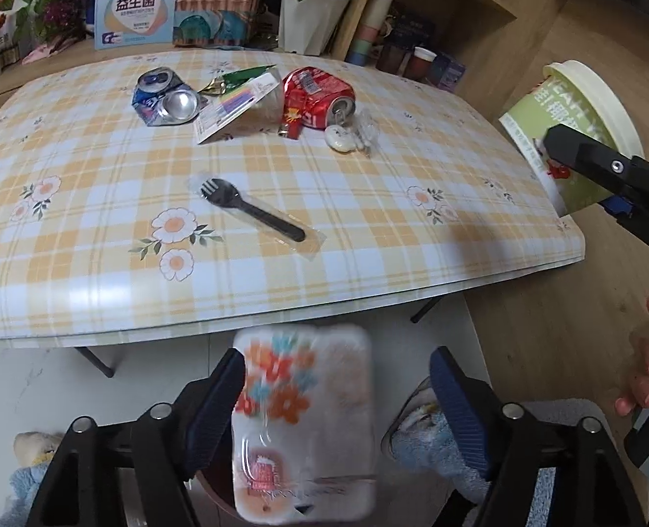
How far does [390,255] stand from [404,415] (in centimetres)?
49.4

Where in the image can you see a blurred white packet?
(303, 430)

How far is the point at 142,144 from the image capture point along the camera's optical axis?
10.64 inches

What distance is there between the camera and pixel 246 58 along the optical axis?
48.6 cm

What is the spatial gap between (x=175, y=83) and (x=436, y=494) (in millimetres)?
987

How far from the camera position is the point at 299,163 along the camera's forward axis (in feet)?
1.022

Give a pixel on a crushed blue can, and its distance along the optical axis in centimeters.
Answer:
[163, 100], 28.7 centimeters

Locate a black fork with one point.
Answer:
[249,210]

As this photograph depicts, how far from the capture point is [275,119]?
1.118ft

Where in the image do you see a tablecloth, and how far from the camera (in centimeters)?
(337, 198), 29.5 centimeters

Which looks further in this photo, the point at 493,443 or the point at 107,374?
the point at 107,374

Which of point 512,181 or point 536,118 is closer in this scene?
point 536,118

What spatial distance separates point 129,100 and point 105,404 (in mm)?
604

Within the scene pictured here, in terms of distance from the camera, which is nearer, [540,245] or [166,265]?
[166,265]

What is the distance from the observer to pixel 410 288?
271mm

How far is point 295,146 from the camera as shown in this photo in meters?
0.330

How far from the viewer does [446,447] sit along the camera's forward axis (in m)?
0.385

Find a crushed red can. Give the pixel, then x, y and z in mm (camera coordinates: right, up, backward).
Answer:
(318, 97), at (-9, 213, -346)

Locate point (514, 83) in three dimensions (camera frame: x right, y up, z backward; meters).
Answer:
(0.579, 0.562, -0.670)

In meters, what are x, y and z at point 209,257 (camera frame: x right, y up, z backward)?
(-0.087, 0.005, -0.217)

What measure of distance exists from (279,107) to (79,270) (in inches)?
10.98

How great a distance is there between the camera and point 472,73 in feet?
2.359
